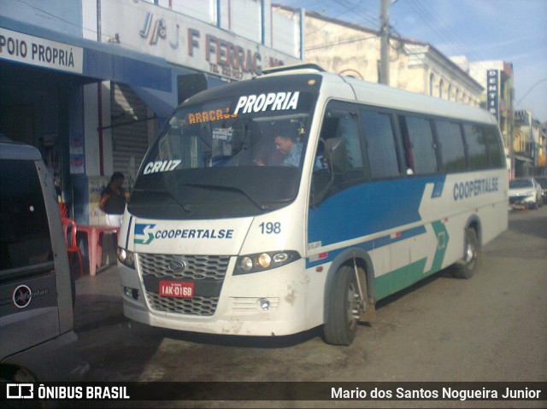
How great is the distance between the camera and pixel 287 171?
539 cm

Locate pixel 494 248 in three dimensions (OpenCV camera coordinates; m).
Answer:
(5.33, 1.05, 13.76)

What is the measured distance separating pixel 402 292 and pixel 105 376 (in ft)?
16.3

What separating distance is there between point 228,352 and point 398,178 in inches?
122

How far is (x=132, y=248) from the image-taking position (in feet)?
18.5

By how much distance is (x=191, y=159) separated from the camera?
5977 millimetres

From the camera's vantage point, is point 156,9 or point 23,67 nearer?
point 23,67

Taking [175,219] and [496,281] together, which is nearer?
[175,219]

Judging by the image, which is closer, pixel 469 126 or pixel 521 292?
pixel 521 292

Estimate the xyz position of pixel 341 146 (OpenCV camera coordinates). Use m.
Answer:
(0.68, -0.58, 5.71)

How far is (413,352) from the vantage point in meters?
5.80

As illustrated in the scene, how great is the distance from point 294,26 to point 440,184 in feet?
37.6

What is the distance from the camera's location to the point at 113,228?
10.3 m

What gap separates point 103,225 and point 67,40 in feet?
11.7

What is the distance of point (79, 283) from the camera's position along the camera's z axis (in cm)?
957

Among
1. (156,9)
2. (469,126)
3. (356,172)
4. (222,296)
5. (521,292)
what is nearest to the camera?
(222,296)

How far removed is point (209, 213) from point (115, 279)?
507 cm

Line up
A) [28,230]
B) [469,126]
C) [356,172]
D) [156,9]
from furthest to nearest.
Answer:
[156,9], [469,126], [356,172], [28,230]

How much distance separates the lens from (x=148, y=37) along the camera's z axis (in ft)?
40.6

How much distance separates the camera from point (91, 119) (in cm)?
1112

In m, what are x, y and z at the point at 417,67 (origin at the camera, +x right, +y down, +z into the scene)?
(7.57, -7.23, 30.00)

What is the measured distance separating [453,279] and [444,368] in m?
4.71

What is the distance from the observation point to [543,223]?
19.9m
